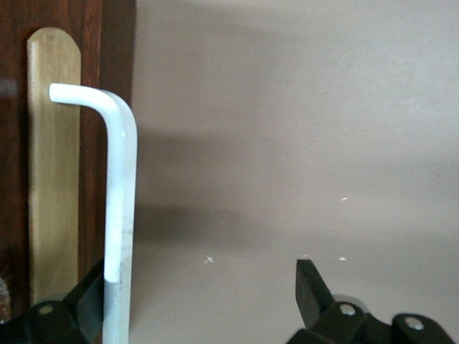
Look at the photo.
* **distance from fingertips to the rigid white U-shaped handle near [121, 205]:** 0.068 m.
